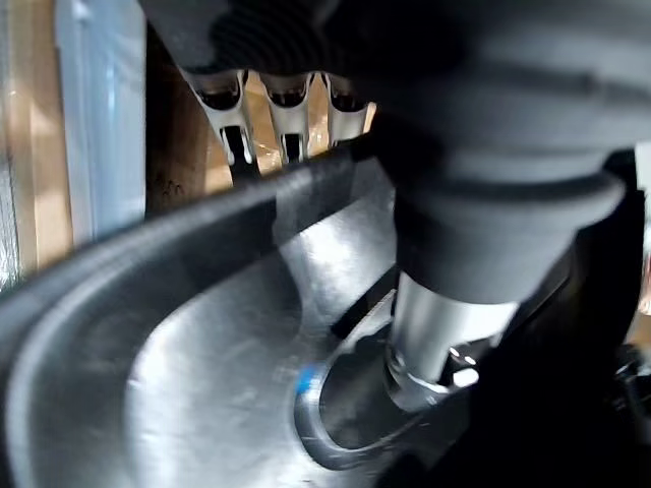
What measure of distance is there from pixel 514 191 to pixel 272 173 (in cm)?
6.5

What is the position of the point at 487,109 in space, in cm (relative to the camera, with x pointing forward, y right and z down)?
(7.9, 3.9, -3.7)

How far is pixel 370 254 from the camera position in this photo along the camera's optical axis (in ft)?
0.46

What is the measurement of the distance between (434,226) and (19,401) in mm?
117

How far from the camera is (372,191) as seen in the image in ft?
0.38

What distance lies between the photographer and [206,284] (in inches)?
4.02

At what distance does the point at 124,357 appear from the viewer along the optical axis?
0.322 feet

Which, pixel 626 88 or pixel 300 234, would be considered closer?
pixel 626 88

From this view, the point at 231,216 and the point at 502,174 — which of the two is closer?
the point at 502,174

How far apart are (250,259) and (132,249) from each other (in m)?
0.03

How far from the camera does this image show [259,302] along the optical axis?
0.421ft

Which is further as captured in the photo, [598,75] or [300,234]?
[300,234]

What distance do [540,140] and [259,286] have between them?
107 mm

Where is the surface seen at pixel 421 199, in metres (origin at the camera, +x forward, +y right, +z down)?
(0.069, 0.020, -0.012)

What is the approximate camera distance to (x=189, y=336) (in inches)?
4.58

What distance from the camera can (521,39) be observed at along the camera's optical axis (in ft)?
0.22

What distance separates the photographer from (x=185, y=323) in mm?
112

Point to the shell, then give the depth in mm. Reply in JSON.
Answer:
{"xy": [183, 345], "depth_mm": 116}
